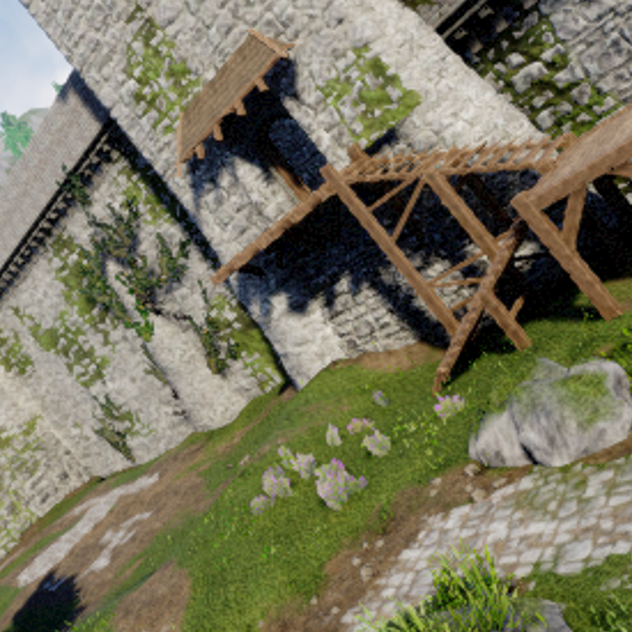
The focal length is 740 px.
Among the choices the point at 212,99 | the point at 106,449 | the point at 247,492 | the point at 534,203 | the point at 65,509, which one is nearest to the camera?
the point at 534,203

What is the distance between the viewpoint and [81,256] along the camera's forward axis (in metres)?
35.8

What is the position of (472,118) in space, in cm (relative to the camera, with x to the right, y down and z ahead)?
(394, -532, 2062)

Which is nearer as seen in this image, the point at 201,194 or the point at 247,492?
the point at 247,492

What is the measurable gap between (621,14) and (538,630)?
15.3 m

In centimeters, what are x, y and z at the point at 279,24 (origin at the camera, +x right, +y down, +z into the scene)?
(-122, -857, 2140)

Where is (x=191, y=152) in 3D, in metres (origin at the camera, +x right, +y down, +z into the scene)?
(-4.37, -5.60, 24.59)

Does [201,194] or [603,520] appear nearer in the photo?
[603,520]

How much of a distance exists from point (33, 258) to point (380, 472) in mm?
26725

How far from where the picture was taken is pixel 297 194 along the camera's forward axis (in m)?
25.2

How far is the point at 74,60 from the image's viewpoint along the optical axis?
25.7 meters

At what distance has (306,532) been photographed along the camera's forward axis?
1744 centimetres

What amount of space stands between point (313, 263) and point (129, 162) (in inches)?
423

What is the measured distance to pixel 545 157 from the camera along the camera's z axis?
1807cm

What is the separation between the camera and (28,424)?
45.1 m

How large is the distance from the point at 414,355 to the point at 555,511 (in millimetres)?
11410

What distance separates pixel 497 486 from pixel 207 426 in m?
22.6

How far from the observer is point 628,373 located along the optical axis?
15.2 metres

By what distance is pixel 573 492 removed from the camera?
1278 cm

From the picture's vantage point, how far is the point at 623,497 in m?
11.9

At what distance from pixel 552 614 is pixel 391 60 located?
14976mm

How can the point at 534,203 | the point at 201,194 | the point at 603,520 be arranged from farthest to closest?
the point at 201,194
the point at 534,203
the point at 603,520
